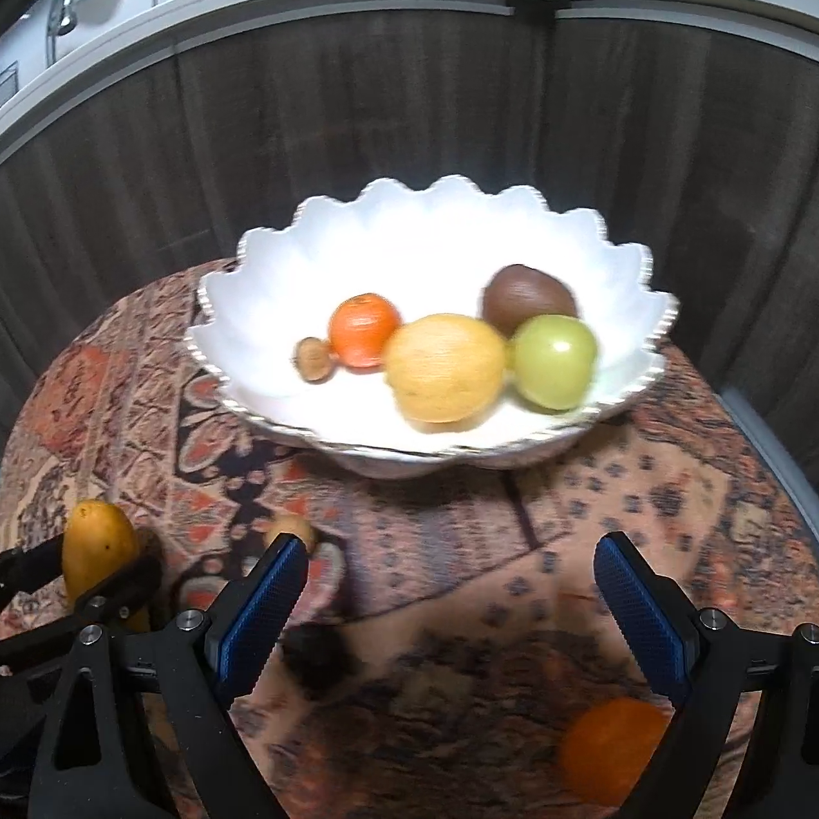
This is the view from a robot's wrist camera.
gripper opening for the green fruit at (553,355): 41 mm
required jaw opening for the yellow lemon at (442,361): 57 mm
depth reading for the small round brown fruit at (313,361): 218 mm
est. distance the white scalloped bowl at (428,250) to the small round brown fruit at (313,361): 151 mm
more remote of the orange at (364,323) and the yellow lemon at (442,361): the orange
